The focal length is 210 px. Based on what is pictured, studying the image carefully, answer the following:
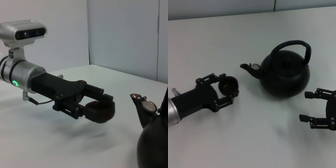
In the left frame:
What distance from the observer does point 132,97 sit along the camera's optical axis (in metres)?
0.32

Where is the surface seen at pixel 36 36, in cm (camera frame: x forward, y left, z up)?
(38.5, 8.6, 8.7)

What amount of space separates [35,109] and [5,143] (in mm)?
150

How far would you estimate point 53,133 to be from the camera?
41.1 centimetres

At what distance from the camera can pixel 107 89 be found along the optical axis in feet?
2.13

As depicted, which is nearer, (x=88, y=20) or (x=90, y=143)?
(x=90, y=143)

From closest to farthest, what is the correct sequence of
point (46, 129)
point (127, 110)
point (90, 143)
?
point (90, 143) < point (46, 129) < point (127, 110)

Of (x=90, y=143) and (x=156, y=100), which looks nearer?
(x=90, y=143)

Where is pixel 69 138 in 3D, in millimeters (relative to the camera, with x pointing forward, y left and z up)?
(390, 27, -100)

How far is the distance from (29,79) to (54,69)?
556mm

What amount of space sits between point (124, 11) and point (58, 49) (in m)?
0.32

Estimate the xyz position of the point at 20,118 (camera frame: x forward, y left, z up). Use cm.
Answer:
(48.2, 14.4, -8.0)

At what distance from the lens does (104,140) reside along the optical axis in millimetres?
377

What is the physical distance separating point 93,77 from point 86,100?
0.24 m

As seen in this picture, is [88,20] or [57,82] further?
[88,20]

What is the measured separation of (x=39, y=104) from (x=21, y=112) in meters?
0.06

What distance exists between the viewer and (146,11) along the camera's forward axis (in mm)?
687

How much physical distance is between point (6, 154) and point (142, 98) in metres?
0.24

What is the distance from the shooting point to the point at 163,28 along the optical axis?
64.7 cm

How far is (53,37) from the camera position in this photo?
0.90m

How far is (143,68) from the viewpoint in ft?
2.45

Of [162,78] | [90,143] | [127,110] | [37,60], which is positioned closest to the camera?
[90,143]

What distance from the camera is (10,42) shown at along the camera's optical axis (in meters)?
0.36
